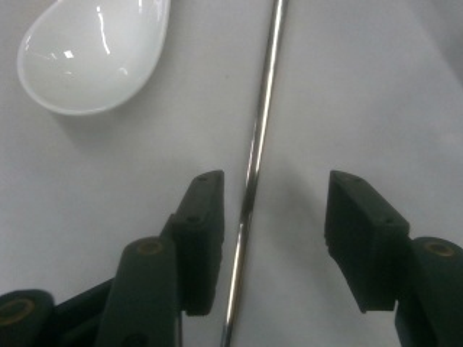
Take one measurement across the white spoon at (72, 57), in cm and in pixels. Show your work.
Physical span ≈ 4.5 cm
Edge pixels: (18, 57), (158, 57)
Apparent span = 158 - 18 = 140 px
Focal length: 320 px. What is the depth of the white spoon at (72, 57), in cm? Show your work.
Depth = focal length · physical span / apparent span = 320 · 4.5 / 140 = 10.3 cm
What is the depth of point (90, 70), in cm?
10.7
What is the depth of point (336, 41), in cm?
12.6
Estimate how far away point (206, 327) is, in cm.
13.1
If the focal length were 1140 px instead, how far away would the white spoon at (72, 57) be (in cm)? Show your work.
Depth = focal length · physical span / apparent span = 1140 · 4.5 / 140 = 36.6 cm
